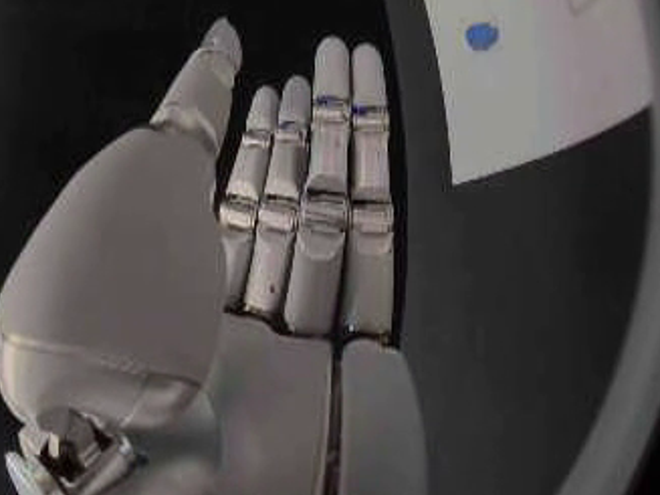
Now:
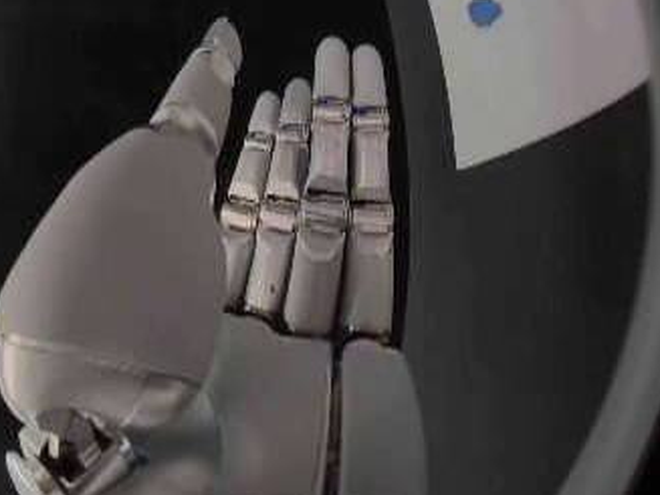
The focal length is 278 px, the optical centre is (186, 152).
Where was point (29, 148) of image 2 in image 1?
[32, 151]
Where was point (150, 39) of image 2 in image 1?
[153, 45]
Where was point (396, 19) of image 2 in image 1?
[397, 36]
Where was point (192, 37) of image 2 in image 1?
[192, 38]
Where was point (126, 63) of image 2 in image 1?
[129, 68]
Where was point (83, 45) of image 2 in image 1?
[87, 49]
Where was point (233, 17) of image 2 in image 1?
[232, 18]
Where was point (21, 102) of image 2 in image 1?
[24, 104]
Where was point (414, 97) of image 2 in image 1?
[413, 114]
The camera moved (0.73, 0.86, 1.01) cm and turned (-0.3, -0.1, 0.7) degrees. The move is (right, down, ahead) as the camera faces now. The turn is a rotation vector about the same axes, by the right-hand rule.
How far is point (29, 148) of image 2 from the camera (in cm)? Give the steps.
Match in image 1: (32, 151)
Lens distortion: too large to triangulate
Estimated depth ≈ 79.7 cm
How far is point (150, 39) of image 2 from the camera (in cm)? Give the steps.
Match in image 1: (153, 45)
Lens distortion: too large to triangulate
Estimated depth ≈ 76.4 cm
